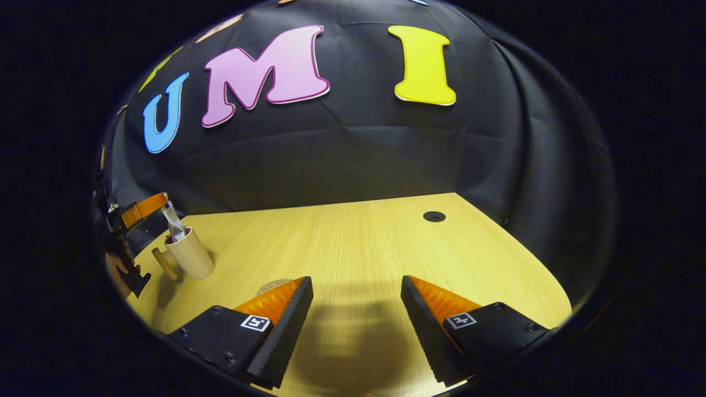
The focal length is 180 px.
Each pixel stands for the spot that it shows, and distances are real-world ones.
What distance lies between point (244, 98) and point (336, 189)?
0.378m

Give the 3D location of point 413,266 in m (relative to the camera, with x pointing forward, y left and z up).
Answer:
(0.249, -0.093, -0.110)

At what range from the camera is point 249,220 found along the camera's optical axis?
45.8 centimetres

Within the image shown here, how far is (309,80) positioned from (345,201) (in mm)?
382

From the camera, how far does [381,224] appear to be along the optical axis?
15.06 inches

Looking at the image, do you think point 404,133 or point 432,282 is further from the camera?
point 404,133

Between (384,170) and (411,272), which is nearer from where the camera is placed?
(411,272)

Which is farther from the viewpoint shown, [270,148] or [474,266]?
[270,148]

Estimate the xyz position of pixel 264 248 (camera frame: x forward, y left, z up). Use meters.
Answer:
(0.327, 0.186, -0.107)

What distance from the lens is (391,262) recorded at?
26.5 centimetres

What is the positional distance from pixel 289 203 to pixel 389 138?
350 millimetres

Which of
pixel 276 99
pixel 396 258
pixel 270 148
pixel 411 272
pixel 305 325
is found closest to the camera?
pixel 305 325

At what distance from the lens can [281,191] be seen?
1.570 ft

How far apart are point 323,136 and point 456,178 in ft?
1.315

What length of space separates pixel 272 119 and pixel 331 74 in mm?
185

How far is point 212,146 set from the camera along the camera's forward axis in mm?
358

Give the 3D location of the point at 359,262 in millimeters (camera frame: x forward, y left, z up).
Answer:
(275, -10, -108)

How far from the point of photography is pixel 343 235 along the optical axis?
357mm

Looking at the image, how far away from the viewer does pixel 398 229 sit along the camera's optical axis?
1.160ft

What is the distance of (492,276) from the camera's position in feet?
0.600

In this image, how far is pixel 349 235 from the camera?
355 mm

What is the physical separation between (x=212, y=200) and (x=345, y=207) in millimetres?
476

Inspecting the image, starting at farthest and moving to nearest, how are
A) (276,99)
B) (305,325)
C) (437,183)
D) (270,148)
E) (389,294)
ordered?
(437,183) → (270,148) → (276,99) → (389,294) → (305,325)
